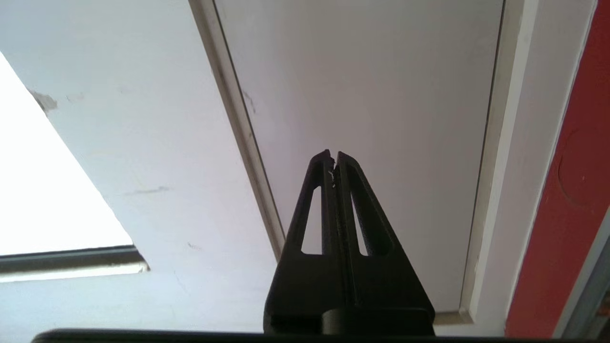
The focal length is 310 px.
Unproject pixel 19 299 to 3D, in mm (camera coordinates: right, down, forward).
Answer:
(-999, 437, 1084)

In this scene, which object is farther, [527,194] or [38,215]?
[38,215]

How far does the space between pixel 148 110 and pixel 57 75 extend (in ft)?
0.604

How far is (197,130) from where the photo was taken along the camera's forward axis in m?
0.662

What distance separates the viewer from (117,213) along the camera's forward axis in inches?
31.81

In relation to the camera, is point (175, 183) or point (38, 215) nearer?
point (175, 183)

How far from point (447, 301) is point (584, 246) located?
49.1 cm

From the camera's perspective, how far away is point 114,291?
3.313 feet

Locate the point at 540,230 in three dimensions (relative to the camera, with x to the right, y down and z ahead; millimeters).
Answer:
(536, 126, 698)

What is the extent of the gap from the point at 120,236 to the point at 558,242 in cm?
114.6

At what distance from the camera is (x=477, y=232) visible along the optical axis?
31.44 inches

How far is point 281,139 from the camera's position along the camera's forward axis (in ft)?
2.285

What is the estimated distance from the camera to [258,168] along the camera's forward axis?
2.441 feet

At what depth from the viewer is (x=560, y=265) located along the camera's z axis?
641mm

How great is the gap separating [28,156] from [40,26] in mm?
410

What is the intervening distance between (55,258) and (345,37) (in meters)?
1.139

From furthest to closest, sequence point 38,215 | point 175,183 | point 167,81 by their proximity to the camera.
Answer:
point 38,215 > point 175,183 > point 167,81

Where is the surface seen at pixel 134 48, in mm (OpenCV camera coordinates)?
(-318, -238, 578)

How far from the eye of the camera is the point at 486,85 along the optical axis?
1.969 ft

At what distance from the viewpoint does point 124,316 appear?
1087 millimetres

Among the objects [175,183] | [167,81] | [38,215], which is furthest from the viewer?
[38,215]

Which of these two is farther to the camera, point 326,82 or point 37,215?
point 37,215

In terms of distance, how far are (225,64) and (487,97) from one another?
20.68 inches
